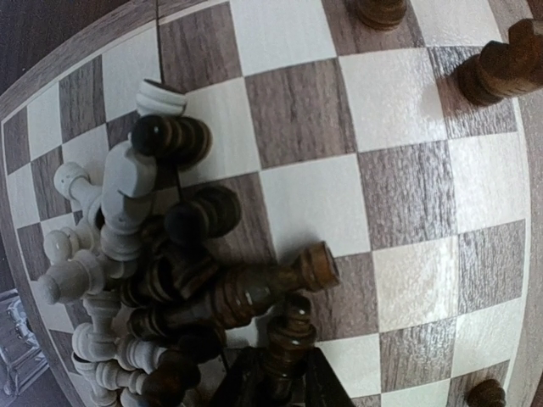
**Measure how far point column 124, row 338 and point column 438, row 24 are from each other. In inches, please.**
Approximately 6.3 inches.

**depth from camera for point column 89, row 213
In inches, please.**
3.3 inches.

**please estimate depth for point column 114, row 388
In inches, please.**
Somewhere near 3.9 inches.

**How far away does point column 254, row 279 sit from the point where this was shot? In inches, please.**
Around 3.1 inches.

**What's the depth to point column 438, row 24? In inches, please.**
2.8 inches or so.

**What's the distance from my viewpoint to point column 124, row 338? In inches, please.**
Point column 124, row 338 sits about 3.7 inches away.

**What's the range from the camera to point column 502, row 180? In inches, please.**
It's about 3.0 inches away.

